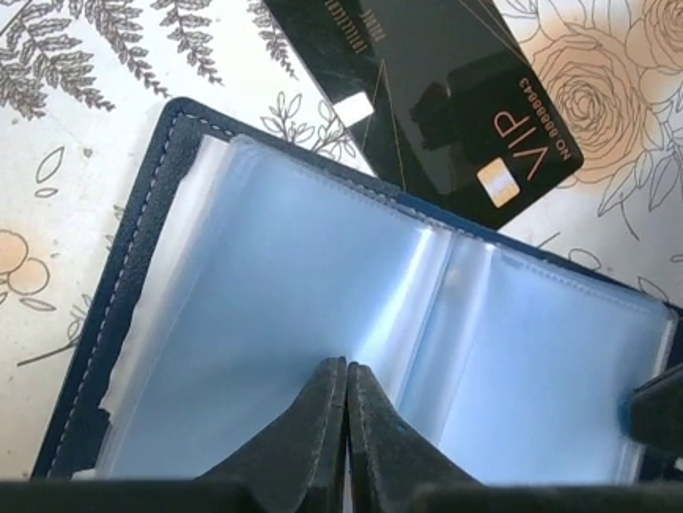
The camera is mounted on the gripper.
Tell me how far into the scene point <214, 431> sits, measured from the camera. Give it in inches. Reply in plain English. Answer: Close to 5.6 inches.
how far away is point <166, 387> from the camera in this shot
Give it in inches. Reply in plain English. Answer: It's about 5.5 inches away.
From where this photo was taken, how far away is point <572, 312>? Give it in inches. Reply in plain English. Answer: It's about 6.3 inches away.
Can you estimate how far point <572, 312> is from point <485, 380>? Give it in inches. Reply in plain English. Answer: Around 1.2 inches, point to point.
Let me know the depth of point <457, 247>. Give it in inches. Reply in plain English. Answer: Point <457, 247> sits about 6.2 inches away.
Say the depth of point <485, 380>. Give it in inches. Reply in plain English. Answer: That's 6.1 inches.
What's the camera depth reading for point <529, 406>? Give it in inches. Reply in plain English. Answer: It's about 6.2 inches away.
